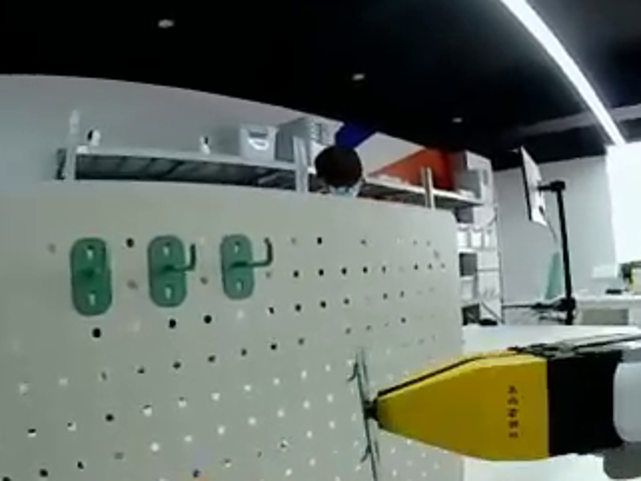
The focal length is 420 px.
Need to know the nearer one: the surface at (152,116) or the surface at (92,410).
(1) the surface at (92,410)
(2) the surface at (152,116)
(1)
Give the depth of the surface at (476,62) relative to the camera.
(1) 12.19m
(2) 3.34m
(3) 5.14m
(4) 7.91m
(2)
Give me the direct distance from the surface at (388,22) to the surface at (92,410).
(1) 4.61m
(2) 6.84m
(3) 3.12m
(3)
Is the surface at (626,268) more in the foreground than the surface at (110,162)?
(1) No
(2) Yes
(1)
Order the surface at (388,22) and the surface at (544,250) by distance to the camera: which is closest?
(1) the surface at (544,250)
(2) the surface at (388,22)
(2)
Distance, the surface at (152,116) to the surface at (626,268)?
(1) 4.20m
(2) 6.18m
(1)
